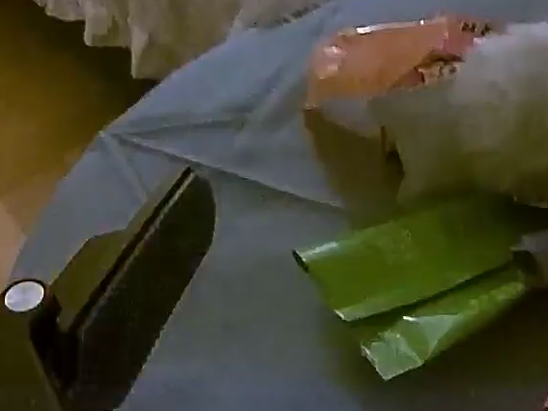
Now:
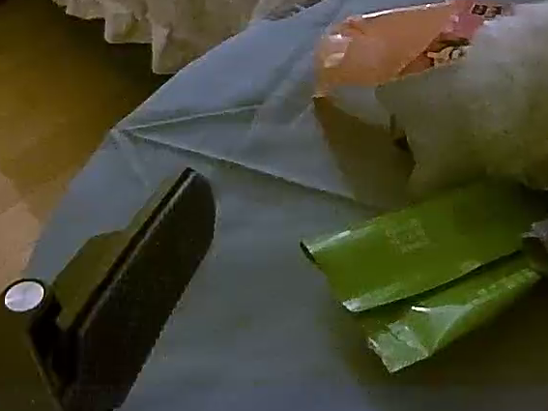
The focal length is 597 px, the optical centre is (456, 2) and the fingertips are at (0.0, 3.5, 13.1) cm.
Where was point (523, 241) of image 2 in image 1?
[513, 254]
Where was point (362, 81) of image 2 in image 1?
[354, 94]
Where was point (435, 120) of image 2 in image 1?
[425, 134]
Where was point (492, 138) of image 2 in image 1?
[482, 154]
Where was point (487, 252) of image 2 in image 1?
[477, 264]
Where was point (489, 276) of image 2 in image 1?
[479, 287]
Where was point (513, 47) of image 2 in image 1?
[505, 66]
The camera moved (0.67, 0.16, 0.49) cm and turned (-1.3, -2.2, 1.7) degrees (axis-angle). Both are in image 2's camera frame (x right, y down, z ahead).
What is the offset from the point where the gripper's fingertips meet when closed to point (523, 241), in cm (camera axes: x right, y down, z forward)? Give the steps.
In image 1: (513, 254)
Lens distortion: significant, but it mostly cancels in the depth
Corrected for the turn = (513, 254) rotated by (1.3, 2.2, -1.7) degrees = (543, 237)
Shift in x = 543 - 523 = 20 px
Pixels from centre = 543 - 456 = 87 px
Depth = (focal length * move right - pixels from centre * move ahead) / shift = (597 * 0.67 - 87 * 0.49) / 20 = (399.99 - 42.63) / 20 = 357.36 / 20 = 17.9 cm
Right of the camera: about 2.1 cm
Down from the camera: about 7.6 cm
From the fingertips = (right, down, depth) - fingertips = (2.1, 7.6, 17.9) - (0.0, 3.5, 13.1) = (2.1, 4.1, 4.8) cm
Would the fingertips close on that exact spot? no
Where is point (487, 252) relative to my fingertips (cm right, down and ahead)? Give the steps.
In image 1: (477, 264)
Lens distortion: significant, but it mostly cancels in the depth
Corrected for the turn = (477, 264) rotated by (1.3, 2.2, -1.7) degrees = (507, 248)
Shift in x = 507 - 487 = 20 px
Pixels from centre = 507 - 456 = 51 px
Depth = (focal length * move right - pixels from centre * move ahead) / shift = (597 * 0.67 - 51 * 0.49) / 20 = (399.99 - 24.99) / 20 = 375 / 20 = 18.8 cm
Right of the camera: about 1.0 cm
Down from the camera: about 8.4 cm
From the fingertips = (right, down, depth) - fingertips = (1.0, 8.4, 18.8) - (0.0, 3.5, 13.1) = (1.0, 4.9, 5.7) cm
Would the fingertips close on that exact spot? no
